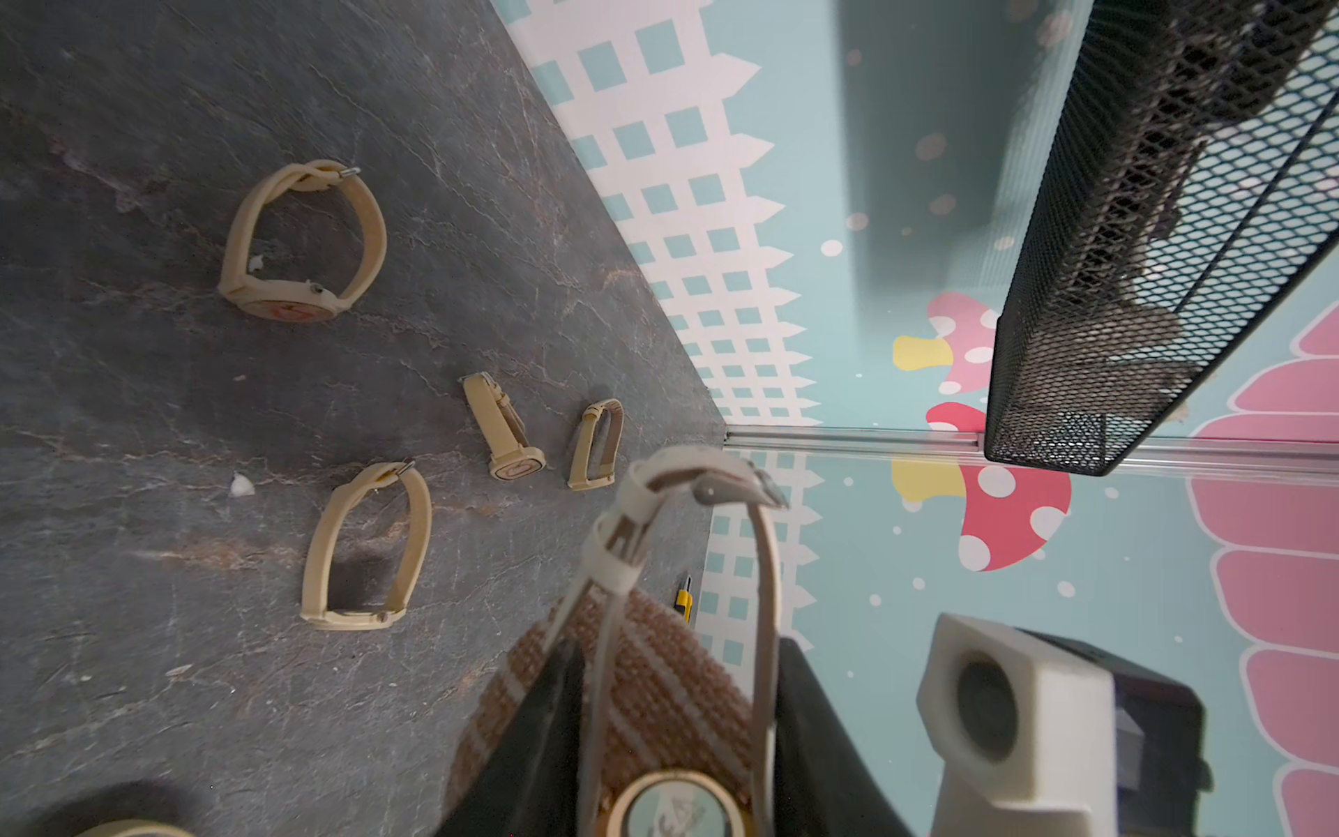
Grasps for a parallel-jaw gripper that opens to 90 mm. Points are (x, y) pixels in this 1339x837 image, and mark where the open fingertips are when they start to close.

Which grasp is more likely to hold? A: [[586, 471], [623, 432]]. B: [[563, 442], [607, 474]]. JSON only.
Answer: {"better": "B", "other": "finger_hits_object"}

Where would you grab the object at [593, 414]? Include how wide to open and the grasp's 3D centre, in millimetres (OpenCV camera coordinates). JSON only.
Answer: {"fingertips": [[551, 492], [596, 441]], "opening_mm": 70, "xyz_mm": [-84, 45, 390]}

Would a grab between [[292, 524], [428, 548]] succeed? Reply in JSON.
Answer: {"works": true}

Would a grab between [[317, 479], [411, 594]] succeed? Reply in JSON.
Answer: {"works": true}

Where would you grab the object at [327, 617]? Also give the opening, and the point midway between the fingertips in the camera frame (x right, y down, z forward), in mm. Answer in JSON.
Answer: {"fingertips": [[266, 578], [437, 517]], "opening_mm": 82, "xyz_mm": [-153, 63, 230]}

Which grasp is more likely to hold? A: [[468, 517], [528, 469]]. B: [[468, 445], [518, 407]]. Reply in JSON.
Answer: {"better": "B", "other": "slips"}

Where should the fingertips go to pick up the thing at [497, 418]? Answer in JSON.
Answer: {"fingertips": [[465, 449], [524, 411]]}

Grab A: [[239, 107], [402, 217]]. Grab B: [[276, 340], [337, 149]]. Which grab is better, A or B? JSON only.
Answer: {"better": "B", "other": "slips"}

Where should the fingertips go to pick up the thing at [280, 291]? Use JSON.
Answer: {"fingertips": [[197, 184], [386, 281]]}

